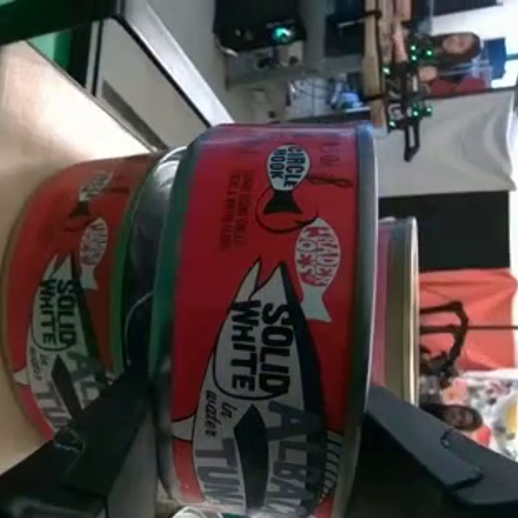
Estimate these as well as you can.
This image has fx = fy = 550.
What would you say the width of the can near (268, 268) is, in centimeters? Around 3.3 cm across.
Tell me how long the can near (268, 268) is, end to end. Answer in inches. 2.7 in or so.
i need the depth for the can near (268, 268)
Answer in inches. That's 3.2 in.
